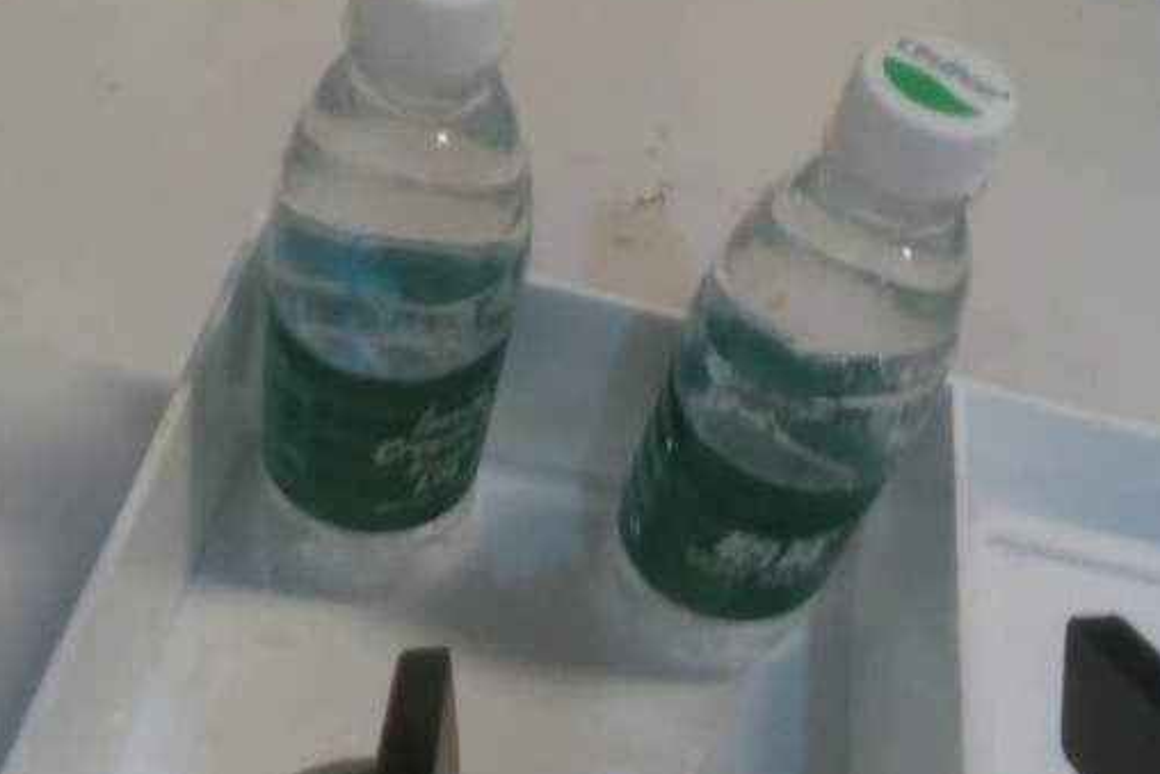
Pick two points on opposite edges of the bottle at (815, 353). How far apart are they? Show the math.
True size ≈ 5.7 cm
Endpoints: (693, 308), (937, 399)
Apparent size = √((937 - 693)² + (399 - 308)²) = 260 px
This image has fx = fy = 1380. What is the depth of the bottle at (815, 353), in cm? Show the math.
Depth = focal length · true size / apparent size = 1380 · 5.7 / 260 = 30.3 cm
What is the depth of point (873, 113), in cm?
26.0
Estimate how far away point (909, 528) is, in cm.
37.2
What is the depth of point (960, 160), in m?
0.260
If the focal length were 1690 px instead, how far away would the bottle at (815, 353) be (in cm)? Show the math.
Depth = focal length · true size / apparent size = 1690 · 5.7 / 260 = 37.0 cm
